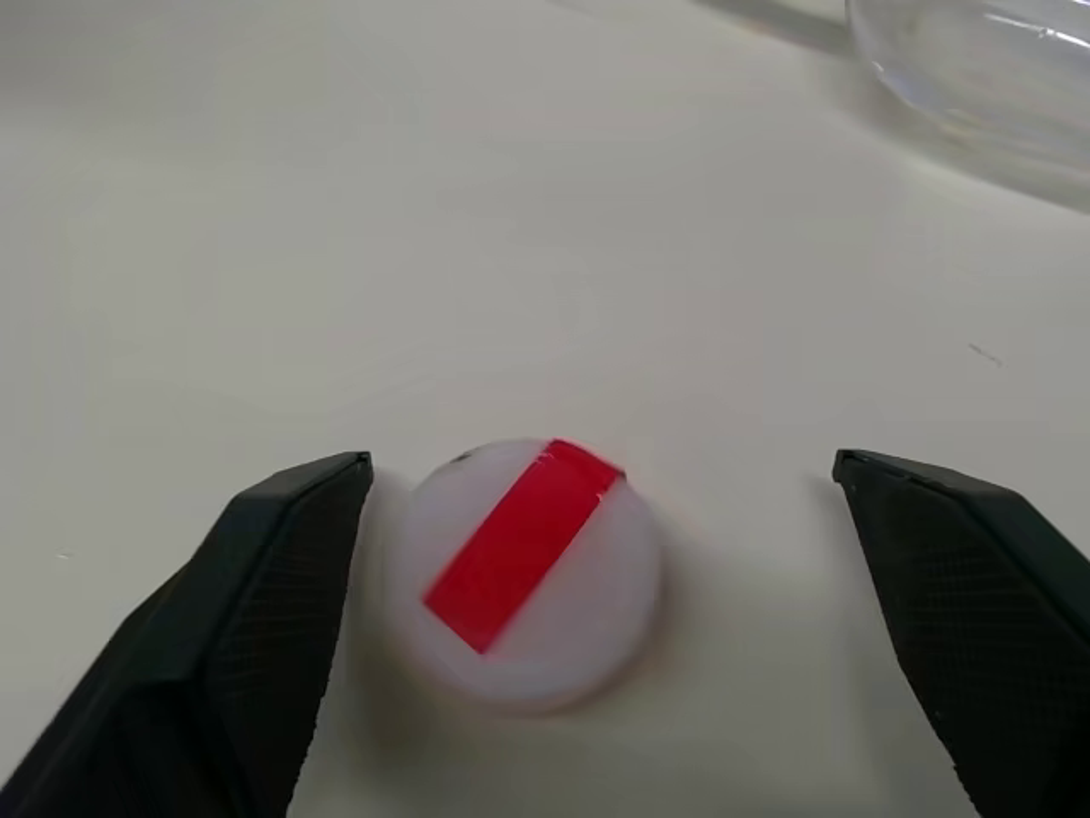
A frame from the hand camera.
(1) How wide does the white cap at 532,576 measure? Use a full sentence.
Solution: The real width of the white cap at 532,576 is roughly 3.5 cm.
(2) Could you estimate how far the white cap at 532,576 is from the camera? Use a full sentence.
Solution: The camera sees the white cap at 532,576 at a depth of 8.3 cm.
